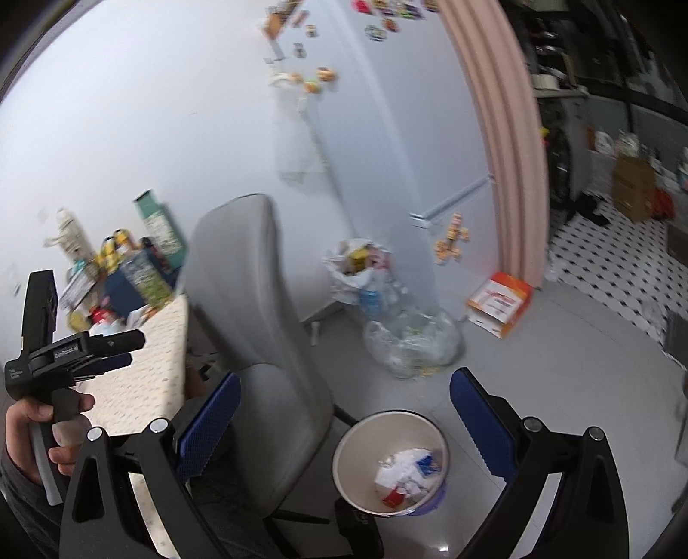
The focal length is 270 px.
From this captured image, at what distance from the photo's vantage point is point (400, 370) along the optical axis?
986 mm

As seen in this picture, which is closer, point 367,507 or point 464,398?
point 464,398

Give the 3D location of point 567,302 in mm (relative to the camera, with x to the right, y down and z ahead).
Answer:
(1056, 38, 918)

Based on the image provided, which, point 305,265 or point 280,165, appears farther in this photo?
point 305,265

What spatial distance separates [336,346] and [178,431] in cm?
126.4

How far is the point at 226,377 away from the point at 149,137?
46.91 inches

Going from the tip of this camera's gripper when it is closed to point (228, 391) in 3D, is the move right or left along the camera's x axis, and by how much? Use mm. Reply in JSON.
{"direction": "left", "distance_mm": 49}

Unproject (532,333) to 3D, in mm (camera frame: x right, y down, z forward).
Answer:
(807, 165, 914)

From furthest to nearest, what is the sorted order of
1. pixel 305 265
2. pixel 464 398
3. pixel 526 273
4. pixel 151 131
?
pixel 305 265, pixel 526 273, pixel 151 131, pixel 464 398

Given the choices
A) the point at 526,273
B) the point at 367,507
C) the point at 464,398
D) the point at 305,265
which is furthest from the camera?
the point at 305,265

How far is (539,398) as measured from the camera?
71.3 cm

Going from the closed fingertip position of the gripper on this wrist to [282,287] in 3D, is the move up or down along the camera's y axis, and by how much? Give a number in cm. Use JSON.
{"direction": "up", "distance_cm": 4.8}

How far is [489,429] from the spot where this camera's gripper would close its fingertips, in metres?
0.076

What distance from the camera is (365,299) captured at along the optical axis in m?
1.046

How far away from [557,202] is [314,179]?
1619 millimetres

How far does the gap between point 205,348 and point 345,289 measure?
2.593ft

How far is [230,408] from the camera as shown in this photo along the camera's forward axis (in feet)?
0.315

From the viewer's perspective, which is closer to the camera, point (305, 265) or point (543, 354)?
point (543, 354)

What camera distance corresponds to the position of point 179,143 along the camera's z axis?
0.796m

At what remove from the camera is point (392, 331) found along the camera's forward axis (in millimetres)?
969

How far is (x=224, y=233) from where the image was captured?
59.7 centimetres

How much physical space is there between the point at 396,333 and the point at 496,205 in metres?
0.688

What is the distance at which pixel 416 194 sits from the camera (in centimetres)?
73.6

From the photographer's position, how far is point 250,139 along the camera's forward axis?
926 millimetres

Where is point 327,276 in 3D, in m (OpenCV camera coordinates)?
(-0.090, -0.097, 1.382)

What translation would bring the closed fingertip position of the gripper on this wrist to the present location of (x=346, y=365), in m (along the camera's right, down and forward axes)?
(0.010, 0.290, 1.071)

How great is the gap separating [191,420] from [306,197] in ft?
3.916
